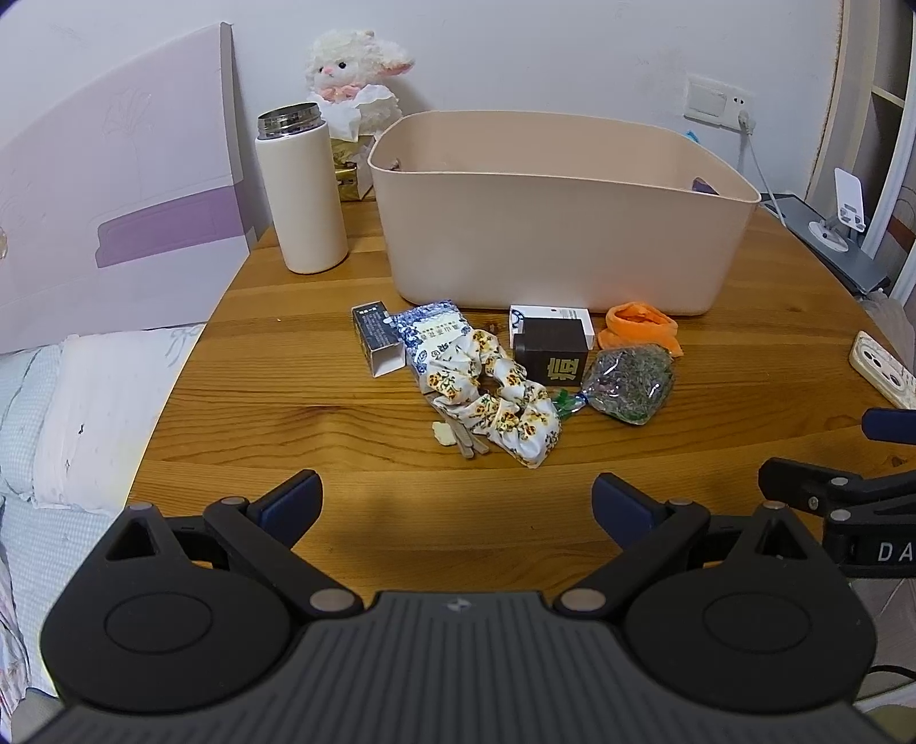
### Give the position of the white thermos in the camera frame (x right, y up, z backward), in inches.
(-5.2, 5.8, -12.5)

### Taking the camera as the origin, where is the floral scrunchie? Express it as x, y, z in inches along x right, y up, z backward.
(0.8, -0.8, -9.2)

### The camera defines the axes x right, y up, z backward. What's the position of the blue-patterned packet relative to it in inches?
(-0.7, 0.9, -10.9)

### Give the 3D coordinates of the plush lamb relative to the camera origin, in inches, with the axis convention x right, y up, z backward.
(-5.7, 16.1, -18.6)

